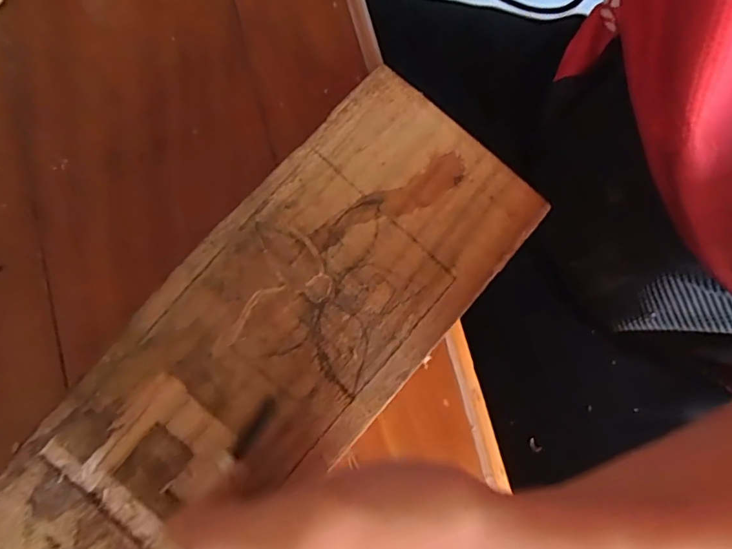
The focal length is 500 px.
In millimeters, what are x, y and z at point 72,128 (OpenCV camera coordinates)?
(-166, -83, 282)

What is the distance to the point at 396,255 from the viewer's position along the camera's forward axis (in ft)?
0.78

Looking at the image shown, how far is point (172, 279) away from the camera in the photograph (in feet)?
0.75

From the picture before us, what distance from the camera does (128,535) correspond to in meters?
0.21

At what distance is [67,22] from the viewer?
0.29 meters

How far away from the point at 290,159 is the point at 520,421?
27.0 cm

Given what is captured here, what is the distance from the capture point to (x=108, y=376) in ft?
0.73

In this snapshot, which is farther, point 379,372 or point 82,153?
point 82,153

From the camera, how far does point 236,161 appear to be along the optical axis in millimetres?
281

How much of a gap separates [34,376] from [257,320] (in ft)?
0.42

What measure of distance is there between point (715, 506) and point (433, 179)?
0.540 feet

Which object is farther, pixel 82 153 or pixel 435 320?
pixel 82 153

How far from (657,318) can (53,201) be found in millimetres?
380

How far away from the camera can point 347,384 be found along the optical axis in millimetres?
228

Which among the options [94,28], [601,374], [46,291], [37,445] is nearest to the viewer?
[37,445]

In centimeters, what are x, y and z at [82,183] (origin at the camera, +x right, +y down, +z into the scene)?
(-15.7, -5.1, 27.5)

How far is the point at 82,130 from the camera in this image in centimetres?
28.2

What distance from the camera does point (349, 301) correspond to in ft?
0.77

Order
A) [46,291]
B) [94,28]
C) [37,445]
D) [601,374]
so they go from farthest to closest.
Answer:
[601,374] > [94,28] > [46,291] > [37,445]

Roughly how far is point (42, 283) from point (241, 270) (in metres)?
0.12

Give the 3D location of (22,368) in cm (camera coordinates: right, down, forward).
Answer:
(-18.0, 4.9, 25.9)

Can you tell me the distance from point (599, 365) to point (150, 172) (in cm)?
32.6
